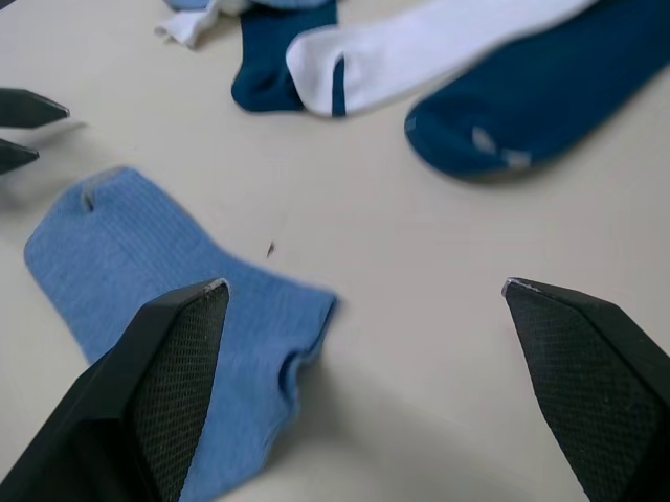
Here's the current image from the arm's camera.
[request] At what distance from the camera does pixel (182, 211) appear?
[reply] Approximately 22.1 cm.
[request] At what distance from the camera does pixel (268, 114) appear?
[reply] Approximately 25.7 cm.
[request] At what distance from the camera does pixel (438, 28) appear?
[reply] Approximately 25.5 cm.
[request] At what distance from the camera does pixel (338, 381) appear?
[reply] Approximately 15.1 cm.
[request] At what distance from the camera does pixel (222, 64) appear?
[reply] Approximately 30.9 cm.
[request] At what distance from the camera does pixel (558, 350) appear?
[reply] Approximately 8.0 cm.
